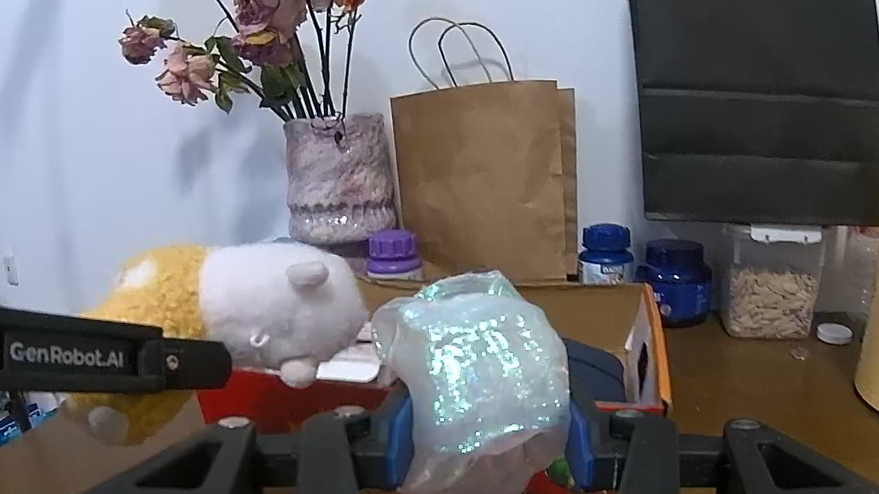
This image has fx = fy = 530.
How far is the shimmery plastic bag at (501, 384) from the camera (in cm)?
12.4
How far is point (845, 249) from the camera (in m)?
0.54
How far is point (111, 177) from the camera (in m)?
0.84
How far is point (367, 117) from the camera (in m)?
0.58
